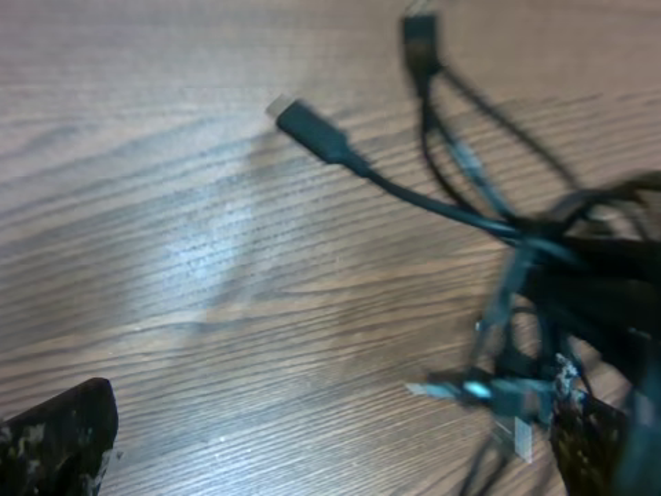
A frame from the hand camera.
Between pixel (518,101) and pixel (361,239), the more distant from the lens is pixel (518,101).
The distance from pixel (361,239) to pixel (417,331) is 0.084 meters.
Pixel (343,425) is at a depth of 0.315 meters.
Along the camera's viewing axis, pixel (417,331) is 0.341 meters out.
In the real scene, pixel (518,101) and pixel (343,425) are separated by 0.307 meters, point to point.
